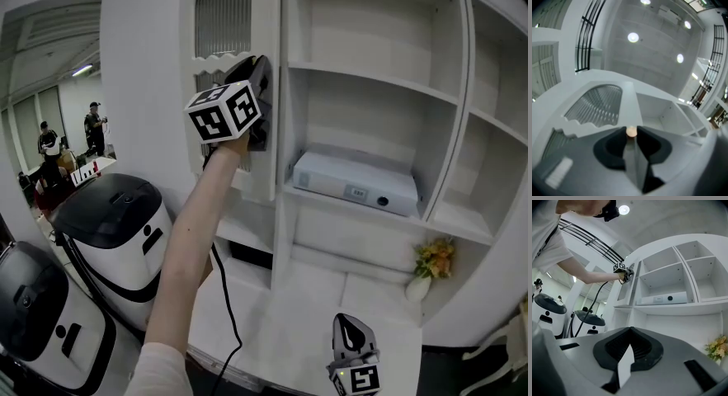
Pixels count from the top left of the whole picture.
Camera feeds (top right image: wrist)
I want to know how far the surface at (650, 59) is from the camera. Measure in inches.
Estimated at 130.6 inches.
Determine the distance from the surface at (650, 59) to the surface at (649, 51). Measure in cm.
About 51.3 centimetres, straight-line.
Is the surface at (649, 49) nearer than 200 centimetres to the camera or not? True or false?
false
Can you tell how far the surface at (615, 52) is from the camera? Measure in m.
Looks like 3.096 metres.
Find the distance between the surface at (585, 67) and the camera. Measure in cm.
153.2 centimetres, roughly.
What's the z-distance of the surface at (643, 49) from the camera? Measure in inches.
Its depth is about 117.6 inches.
